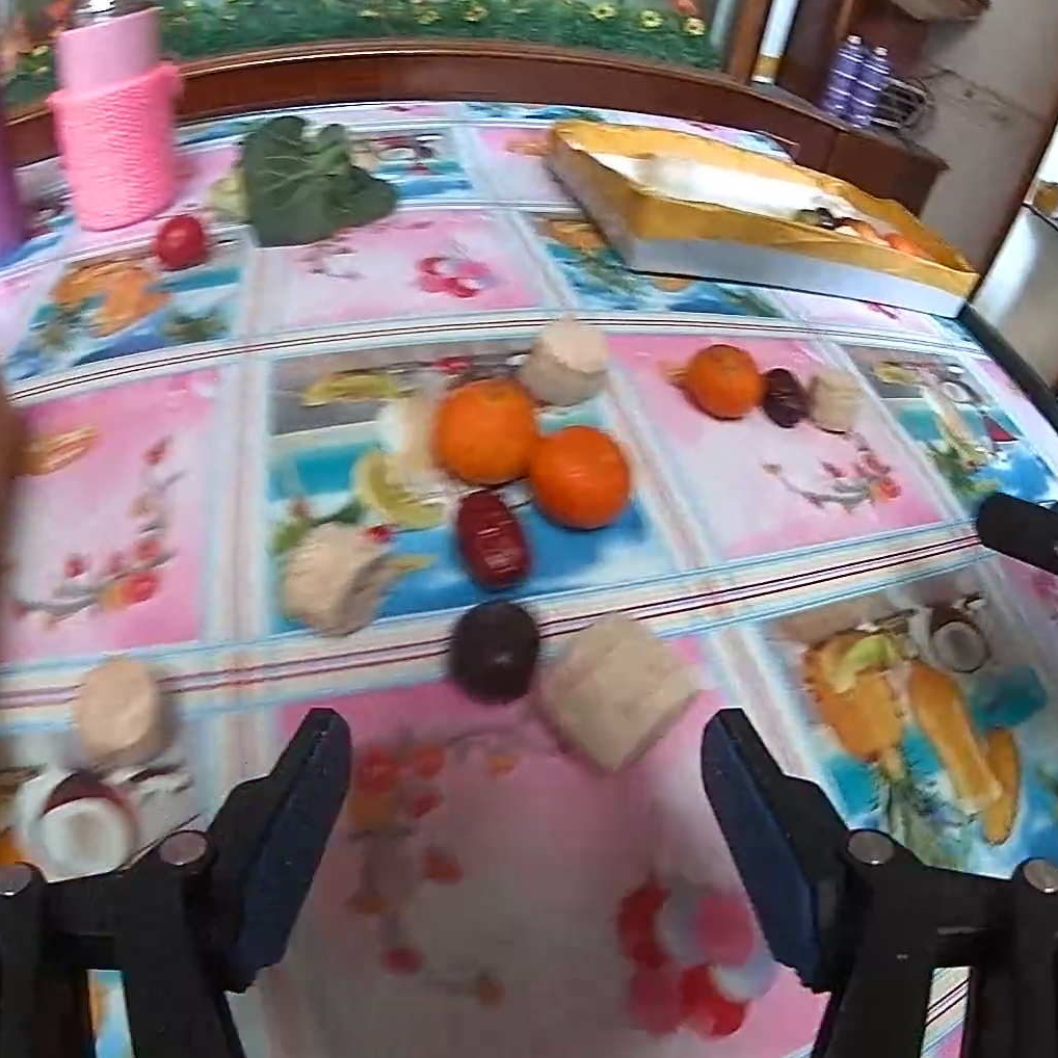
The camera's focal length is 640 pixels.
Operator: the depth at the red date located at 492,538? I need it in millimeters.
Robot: 181 mm.
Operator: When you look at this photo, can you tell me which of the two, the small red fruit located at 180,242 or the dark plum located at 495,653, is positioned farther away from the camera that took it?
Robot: The small red fruit.
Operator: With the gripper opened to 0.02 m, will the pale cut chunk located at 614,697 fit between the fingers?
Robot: Nope.
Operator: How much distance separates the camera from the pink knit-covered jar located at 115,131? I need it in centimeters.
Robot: 26.4 cm.
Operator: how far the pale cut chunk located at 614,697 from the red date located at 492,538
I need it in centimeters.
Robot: 5.9 cm.
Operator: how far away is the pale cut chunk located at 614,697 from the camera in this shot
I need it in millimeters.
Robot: 148 mm.
